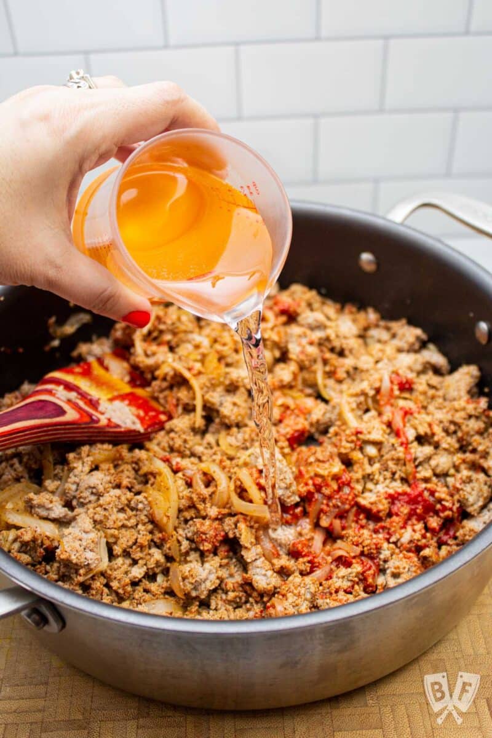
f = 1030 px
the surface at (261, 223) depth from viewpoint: 42 centimeters.
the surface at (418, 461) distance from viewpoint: 50 centimeters.
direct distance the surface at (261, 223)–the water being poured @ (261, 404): 9 centimeters.
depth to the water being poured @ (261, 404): 47 centimeters.
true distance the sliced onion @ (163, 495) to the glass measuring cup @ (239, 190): 14 centimeters.
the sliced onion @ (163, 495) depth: 47 centimeters.
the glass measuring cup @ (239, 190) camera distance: 42 centimeters.
